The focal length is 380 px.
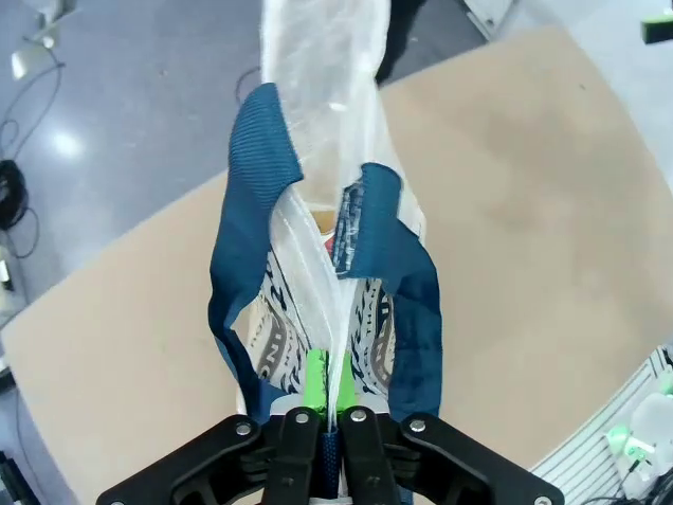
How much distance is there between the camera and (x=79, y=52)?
1495 millimetres

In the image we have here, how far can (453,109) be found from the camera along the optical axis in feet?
1.79

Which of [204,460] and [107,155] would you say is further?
[107,155]

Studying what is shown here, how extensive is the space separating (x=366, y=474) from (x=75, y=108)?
78.81 inches

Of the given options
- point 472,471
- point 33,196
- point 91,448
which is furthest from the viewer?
point 33,196

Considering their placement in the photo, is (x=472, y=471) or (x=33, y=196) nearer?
(x=472, y=471)

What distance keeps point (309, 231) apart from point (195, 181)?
142.6cm

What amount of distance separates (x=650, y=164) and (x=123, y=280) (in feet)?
3.12

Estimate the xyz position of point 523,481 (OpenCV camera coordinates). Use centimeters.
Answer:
(4.5, 5.4, 7.2)

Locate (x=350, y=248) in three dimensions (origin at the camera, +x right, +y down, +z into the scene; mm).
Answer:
(5, -1, 128)

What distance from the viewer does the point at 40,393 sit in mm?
445

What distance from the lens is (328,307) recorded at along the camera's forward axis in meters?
0.13

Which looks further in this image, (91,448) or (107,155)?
(107,155)

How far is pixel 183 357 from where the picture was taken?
1.554ft

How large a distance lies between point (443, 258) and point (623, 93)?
0.67 metres

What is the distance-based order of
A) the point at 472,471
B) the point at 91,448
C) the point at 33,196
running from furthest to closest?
the point at 33,196, the point at 91,448, the point at 472,471

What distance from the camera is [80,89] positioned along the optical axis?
4.805 ft

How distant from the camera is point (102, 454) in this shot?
17.27 inches

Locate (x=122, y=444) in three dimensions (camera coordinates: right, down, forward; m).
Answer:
(-0.309, 0.276, 0.445)

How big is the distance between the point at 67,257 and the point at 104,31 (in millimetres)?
1208

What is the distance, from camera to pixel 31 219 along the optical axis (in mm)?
1366

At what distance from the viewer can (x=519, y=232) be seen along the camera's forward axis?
52.1 centimetres

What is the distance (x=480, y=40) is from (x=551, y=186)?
4.631 ft
